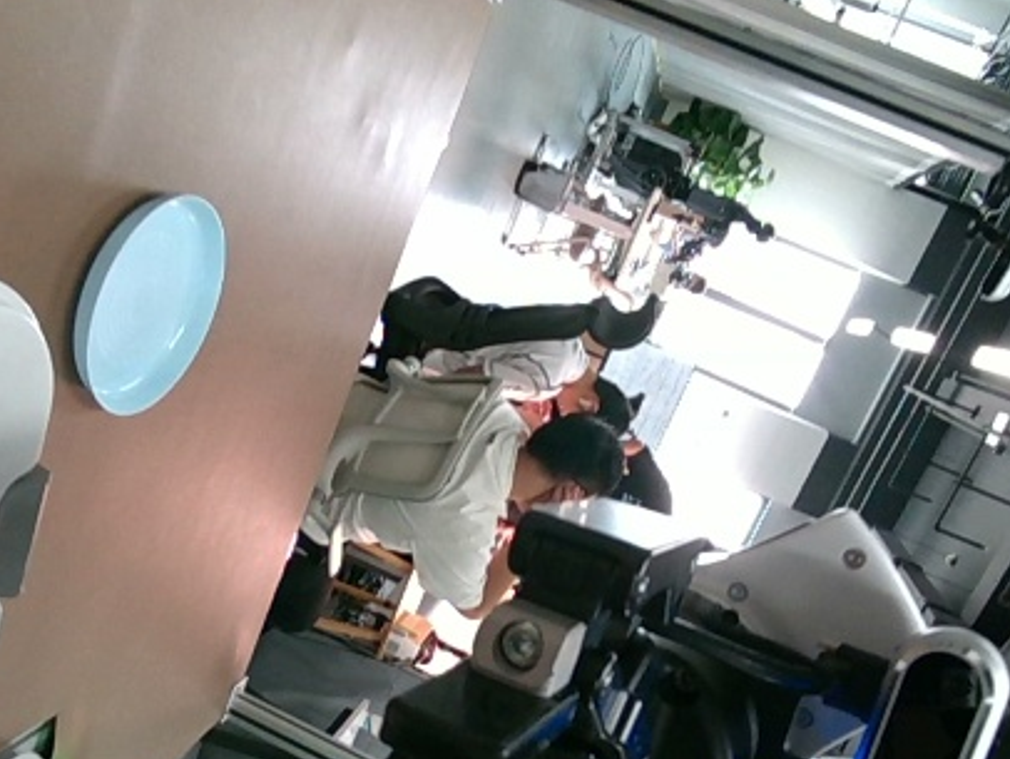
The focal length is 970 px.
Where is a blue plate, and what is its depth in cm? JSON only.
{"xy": [150, 292], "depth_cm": 76.6}
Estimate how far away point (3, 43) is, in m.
0.524
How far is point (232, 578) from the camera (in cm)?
130.9
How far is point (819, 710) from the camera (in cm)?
30.3
